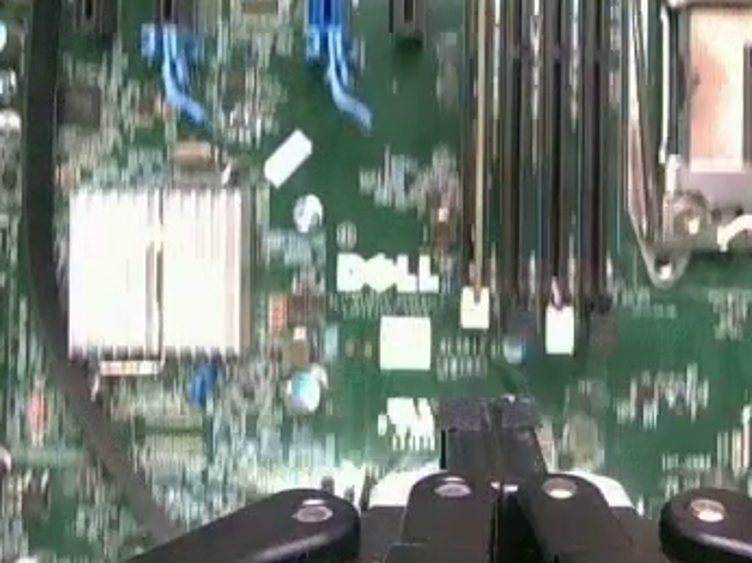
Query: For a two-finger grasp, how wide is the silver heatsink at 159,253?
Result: about 4.6 centimeters
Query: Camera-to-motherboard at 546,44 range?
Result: about 22.2 centimeters
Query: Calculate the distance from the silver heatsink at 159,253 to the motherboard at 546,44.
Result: about 11.2 centimeters
